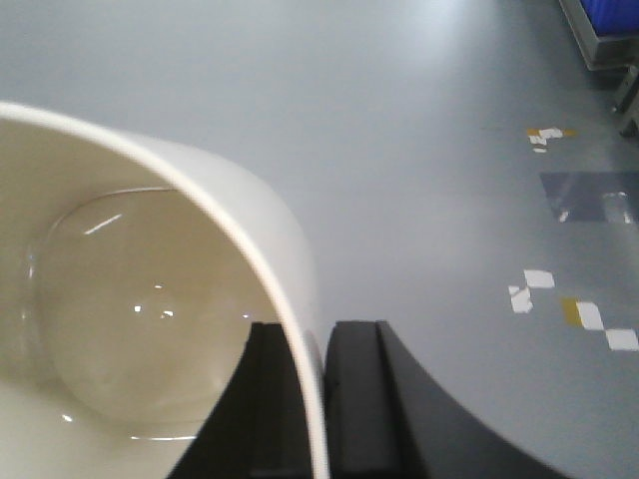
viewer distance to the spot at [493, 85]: 5.3 feet
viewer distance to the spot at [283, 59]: 5.4 feet
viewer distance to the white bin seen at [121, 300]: 0.6 feet
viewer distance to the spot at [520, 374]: 3.7 feet
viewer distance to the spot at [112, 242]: 0.6 feet
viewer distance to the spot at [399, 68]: 5.4 feet
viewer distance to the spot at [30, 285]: 0.5 feet
